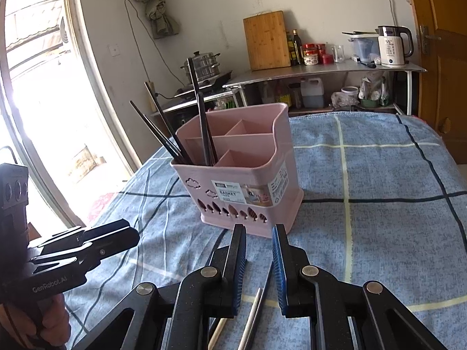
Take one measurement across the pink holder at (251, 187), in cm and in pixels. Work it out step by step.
Real size ≈ 17.1 cm
Edges: (224, 110), (246, 230)
Size in the image = √((246 - 224)² + (230 - 110)²) = 122 px
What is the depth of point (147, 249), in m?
0.287
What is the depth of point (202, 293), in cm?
6.6
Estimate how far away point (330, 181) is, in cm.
31.2
